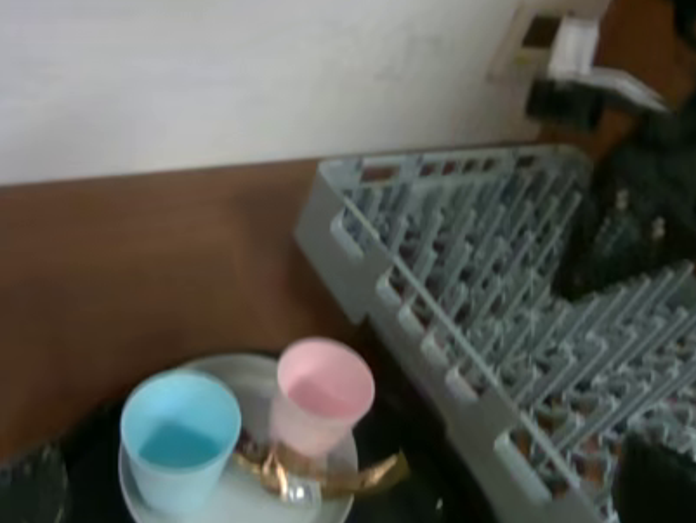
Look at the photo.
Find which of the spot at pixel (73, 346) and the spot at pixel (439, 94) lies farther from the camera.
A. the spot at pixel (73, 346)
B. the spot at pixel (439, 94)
B. the spot at pixel (439, 94)
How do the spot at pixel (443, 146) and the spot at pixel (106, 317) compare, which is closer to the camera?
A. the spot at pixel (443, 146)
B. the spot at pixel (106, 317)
B. the spot at pixel (106, 317)
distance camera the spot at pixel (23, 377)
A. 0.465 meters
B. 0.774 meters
A. 0.465 meters
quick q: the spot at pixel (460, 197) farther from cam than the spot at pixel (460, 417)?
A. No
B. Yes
B. Yes
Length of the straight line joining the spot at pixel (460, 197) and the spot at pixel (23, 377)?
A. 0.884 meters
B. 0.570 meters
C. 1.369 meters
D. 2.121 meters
B. 0.570 meters
